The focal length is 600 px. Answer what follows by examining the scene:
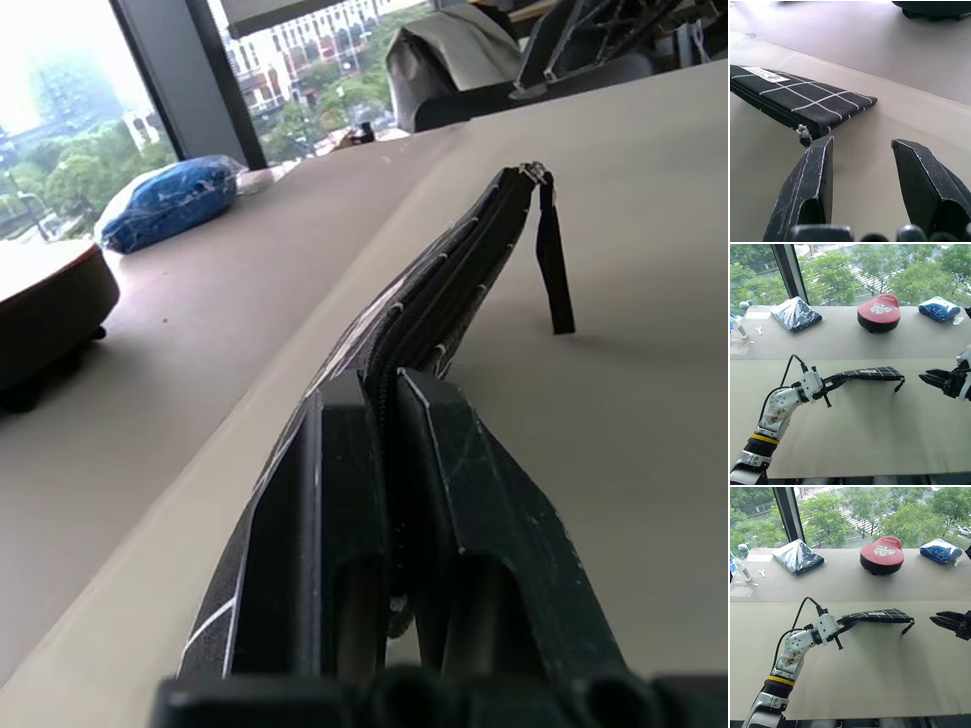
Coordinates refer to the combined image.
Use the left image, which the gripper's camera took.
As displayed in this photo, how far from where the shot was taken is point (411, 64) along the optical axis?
1086mm

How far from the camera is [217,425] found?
0.932 feet

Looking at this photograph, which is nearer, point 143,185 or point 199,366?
point 199,366

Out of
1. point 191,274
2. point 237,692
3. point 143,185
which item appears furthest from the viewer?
point 143,185

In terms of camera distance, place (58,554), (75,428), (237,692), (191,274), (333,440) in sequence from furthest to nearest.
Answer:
(191,274)
(75,428)
(58,554)
(333,440)
(237,692)

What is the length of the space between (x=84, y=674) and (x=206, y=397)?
5.91 inches

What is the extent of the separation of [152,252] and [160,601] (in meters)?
0.472

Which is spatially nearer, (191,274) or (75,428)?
(75,428)

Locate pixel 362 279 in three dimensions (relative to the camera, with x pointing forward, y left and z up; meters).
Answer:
(0.378, 0.002, 0.053)

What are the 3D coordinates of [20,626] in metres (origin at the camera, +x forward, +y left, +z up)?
(0.208, 0.125, -0.095)

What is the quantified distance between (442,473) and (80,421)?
1.028ft

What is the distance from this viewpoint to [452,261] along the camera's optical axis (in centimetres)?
14.7

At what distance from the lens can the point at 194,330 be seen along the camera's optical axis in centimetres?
39.4

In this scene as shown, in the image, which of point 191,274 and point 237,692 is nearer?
point 237,692

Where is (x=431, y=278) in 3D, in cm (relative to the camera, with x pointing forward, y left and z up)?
(14.2, -1.5, 2.0)

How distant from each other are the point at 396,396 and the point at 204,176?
587 millimetres

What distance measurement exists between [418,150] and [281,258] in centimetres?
24.2

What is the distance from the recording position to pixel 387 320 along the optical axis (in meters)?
0.127

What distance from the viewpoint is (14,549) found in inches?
9.68

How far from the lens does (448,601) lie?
0.213ft

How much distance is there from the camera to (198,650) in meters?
0.067

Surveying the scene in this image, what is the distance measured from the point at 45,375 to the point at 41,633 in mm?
242

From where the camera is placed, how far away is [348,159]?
69.8 centimetres
